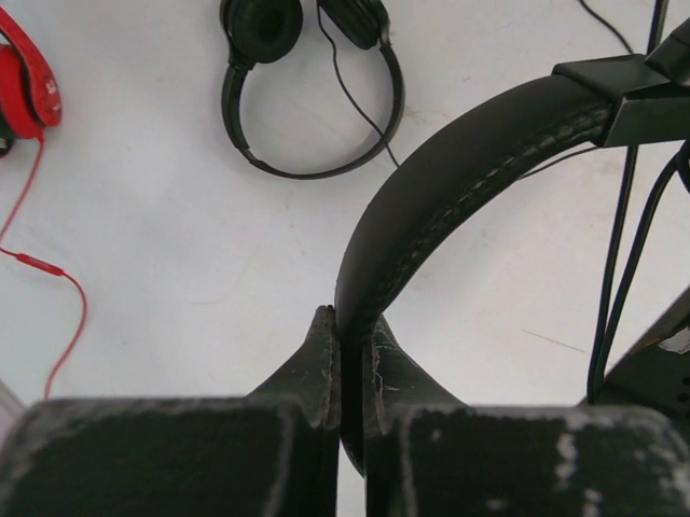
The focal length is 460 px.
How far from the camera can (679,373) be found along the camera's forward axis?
174 mm

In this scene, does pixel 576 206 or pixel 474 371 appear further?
pixel 474 371

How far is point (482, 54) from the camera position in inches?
15.18

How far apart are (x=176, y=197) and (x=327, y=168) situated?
0.159m

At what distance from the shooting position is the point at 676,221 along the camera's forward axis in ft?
1.160

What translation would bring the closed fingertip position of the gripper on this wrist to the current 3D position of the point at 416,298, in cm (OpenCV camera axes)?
(6.1, 1.8, 26.0)

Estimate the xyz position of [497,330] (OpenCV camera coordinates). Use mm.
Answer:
(131, 62, 393)

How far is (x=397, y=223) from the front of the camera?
0.329ft

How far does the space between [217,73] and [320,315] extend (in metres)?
0.391

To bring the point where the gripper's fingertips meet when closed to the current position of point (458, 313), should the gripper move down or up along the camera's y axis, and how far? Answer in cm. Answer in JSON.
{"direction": "down", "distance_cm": 3.0}

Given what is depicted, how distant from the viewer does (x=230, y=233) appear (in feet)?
1.487

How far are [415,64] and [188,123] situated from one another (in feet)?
0.742

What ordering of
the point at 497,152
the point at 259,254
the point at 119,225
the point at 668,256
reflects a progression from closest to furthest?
the point at 497,152
the point at 668,256
the point at 259,254
the point at 119,225

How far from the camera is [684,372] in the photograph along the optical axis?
0.569 ft

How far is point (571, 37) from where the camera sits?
0.367 m

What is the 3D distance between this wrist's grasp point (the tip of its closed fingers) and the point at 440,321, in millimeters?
271

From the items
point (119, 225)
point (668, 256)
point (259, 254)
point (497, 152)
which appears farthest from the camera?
point (119, 225)

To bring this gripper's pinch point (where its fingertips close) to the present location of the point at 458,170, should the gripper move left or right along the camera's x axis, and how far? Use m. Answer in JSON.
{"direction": "right", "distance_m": 0.020}

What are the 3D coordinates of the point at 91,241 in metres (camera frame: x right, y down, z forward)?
(-0.267, -0.017, 0.495)

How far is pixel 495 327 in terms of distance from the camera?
393mm

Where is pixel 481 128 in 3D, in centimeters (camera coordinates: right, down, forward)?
(2.9, -2.8, 9.8)

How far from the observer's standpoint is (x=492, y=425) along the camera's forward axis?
3.3cm

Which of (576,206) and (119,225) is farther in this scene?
(119,225)

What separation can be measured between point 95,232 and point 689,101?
52.3 cm

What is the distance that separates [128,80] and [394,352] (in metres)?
0.483

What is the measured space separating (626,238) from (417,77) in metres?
0.220

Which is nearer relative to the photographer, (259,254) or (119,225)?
(259,254)
